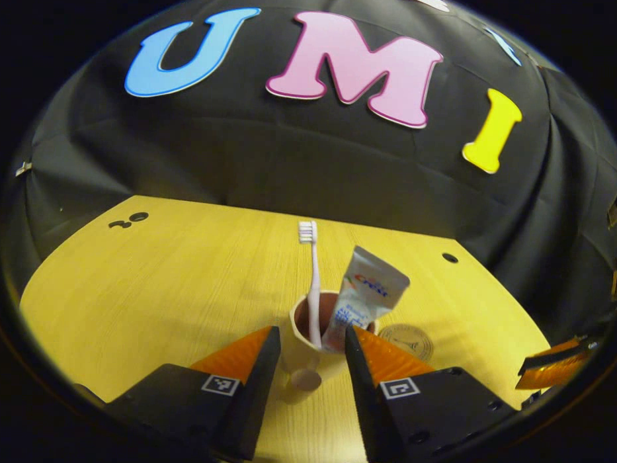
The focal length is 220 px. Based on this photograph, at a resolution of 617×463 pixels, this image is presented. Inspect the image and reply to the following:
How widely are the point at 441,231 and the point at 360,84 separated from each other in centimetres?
51.5

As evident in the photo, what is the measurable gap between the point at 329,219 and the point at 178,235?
374 millimetres

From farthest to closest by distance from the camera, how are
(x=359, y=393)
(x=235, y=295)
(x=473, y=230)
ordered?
(x=473, y=230) → (x=235, y=295) → (x=359, y=393)

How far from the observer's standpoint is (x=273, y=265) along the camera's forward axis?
364mm

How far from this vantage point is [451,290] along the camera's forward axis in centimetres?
36.8

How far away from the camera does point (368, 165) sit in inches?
17.32

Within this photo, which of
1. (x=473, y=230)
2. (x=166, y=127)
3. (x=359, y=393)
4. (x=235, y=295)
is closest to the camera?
(x=359, y=393)

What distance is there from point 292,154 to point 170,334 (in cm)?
42.5

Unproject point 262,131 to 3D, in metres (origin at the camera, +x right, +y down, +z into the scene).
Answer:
(-0.096, -0.234, 0.388)

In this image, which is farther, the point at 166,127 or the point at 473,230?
the point at 473,230

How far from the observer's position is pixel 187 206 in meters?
0.50

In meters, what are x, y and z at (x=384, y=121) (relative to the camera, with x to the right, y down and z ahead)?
(0.157, -0.265, 0.370)

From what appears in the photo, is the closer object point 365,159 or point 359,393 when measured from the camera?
point 359,393

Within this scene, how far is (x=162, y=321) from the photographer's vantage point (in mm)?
202

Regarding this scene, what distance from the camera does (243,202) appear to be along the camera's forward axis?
1.681 ft

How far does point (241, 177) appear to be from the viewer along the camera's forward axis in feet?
1.51

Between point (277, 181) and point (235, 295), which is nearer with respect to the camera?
point (235, 295)

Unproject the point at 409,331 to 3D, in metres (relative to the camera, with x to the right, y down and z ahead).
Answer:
(0.152, 0.170, 0.261)

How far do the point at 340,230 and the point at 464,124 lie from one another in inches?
17.95

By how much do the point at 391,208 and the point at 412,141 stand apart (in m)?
0.20

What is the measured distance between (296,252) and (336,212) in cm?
18.3

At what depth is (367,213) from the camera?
53.2 centimetres

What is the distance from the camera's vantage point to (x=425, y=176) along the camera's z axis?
1.447ft
